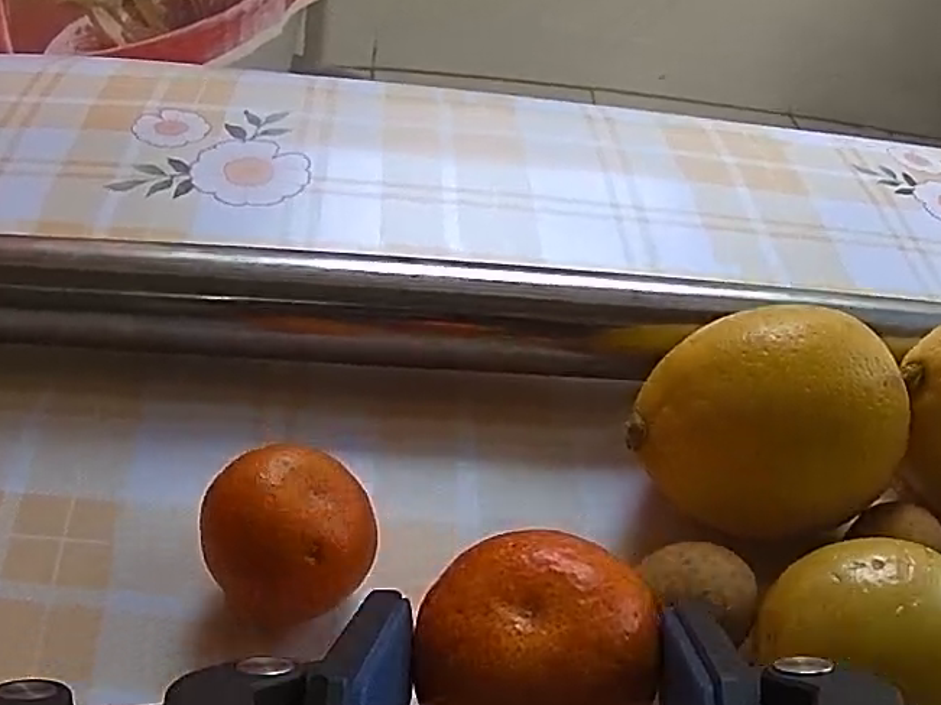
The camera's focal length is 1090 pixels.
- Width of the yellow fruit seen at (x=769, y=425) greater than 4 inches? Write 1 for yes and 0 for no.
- 0
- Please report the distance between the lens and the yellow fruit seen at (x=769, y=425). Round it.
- Close to 9 inches.
